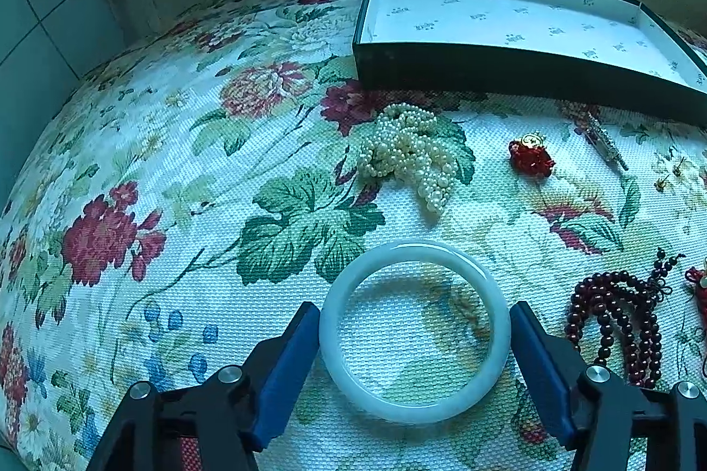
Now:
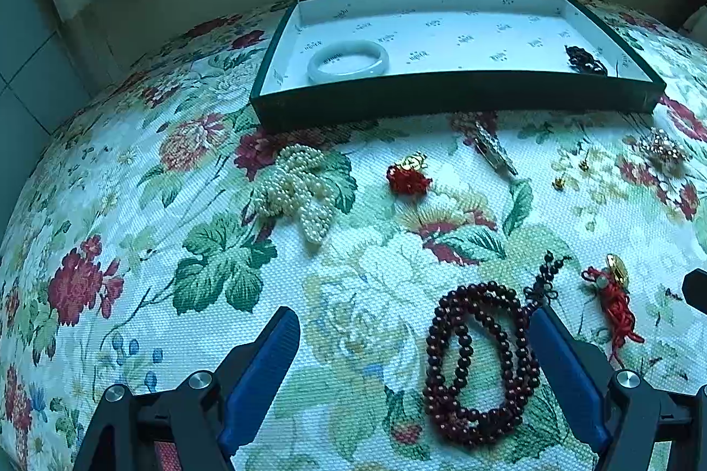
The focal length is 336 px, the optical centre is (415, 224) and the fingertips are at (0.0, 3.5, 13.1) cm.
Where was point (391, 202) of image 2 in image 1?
[513, 180]
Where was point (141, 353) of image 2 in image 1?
[186, 329]
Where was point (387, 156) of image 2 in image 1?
[503, 131]
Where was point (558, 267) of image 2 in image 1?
[672, 264]
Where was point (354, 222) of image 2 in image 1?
[476, 195]
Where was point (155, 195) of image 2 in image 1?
[214, 141]
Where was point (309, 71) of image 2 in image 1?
[403, 33]
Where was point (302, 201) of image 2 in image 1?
[420, 164]
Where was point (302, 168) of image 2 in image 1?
[413, 128]
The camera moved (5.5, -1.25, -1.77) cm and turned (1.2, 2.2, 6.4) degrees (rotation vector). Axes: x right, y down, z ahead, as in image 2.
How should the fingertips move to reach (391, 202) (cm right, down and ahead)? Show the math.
Match in image 1: (513, 180)
Lens distortion: small
Without the rotation = (513, 180) rotated by (-1.2, -2.2, -6.4) degrees = (494, 178)
Parallax in x = 494 - 391 = 103 px
Pixels from centre = 494 - 415 = 79 px
Depth = (focal length * move right - pixels from centre * move ahead) / parallax = (336 * 5.5 - 79 * (-1.77)) / 103 = (1848 - (-139.83)) / 103 = 1987.83 / 103 = 19.3 cm
Right of the camera = (x - centre x) * depth / focal length = (391 - 415) * 19.3 / 336 = -1.4 cm
Down from the camera = (y - centre y) * depth / focal length = (202 - 224) * 19.3 / 336 = -1.3 cm
Offset = (right, down, depth) - fingertips = (-1.4, -1.3, 19.3) - (0.0, 3.5, 13.1) = (-1.4, -4.8, 6.2) cm
Between the fingers? no
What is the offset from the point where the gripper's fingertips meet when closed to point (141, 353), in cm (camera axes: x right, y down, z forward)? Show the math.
Match in image 1: (186, 329)
Lens distortion: too large to triangulate
Depth ~ 13.4 cm
Right of the camera ~ -15.8 cm
Down from the camera ~ 7.5 cm
Offset = (right, down, depth) - fingertips = (-15.8, 7.5, 13.4) - (0.0, 3.5, 13.1) = (-15.8, 4.0, 0.3) cm
Between the fingers? no
